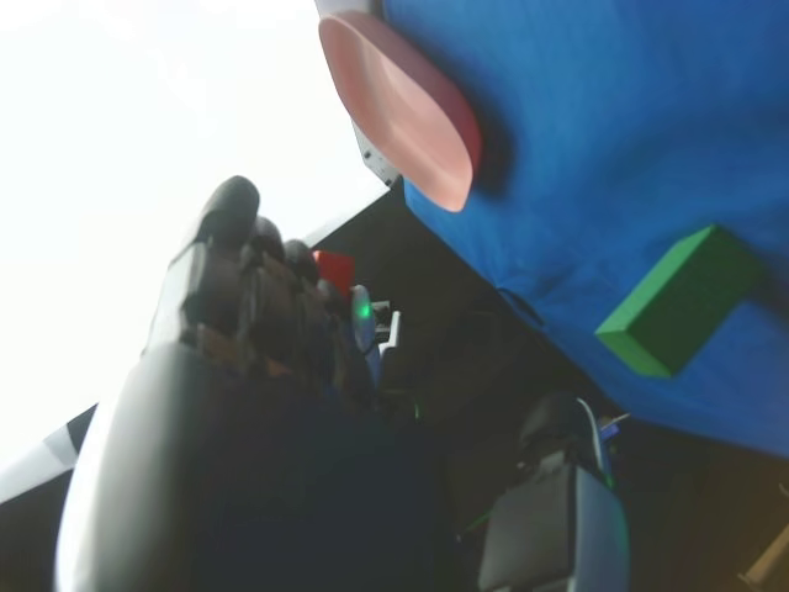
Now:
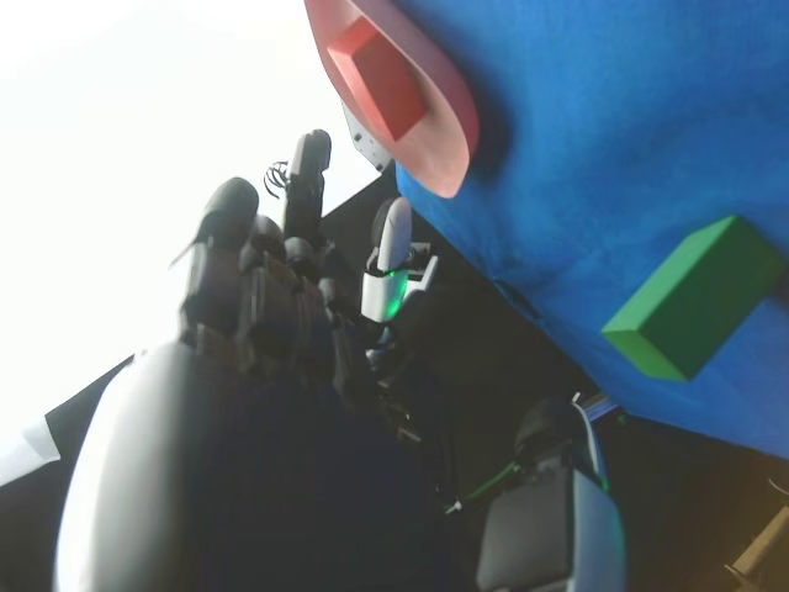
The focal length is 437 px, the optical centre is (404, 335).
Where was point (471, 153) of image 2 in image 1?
[474, 168]
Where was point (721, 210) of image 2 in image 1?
[705, 220]
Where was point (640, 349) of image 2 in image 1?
[629, 348]
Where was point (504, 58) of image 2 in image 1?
[503, 81]
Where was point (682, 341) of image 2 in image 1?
[667, 339]
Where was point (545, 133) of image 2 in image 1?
[542, 149]
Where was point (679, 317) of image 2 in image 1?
[665, 317]
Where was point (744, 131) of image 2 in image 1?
[716, 148]
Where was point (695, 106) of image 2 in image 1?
[674, 126]
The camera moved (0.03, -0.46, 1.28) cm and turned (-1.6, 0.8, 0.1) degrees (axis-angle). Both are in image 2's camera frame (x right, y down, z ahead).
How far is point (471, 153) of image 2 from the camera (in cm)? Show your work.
In image 1: (474, 168)
Lens distortion: small
Corrected for the turn = (474, 168) rotated by (1.6, -0.8, -0.1) degrees = (468, 154)
Shift in x = 468 - 471 = -3 px, too small to triangulate
Depth ~ 21.6 cm
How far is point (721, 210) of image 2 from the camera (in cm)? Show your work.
In image 1: (705, 220)
Lens distortion: too large to triangulate
Depth ~ 14.2 cm
